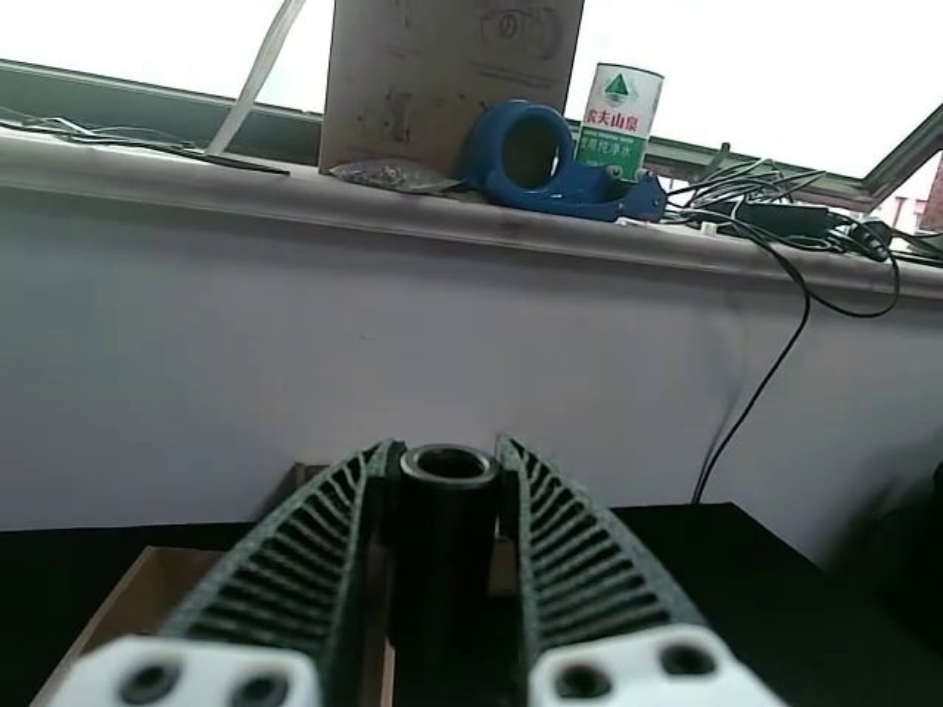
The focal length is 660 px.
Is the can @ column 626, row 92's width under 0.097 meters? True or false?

true

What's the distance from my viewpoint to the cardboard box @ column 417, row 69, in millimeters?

About 474 millimeters from the camera.

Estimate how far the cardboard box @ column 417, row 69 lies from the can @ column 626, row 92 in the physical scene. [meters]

roughly 0.173 meters

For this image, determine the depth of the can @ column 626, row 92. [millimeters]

536 millimeters or so.

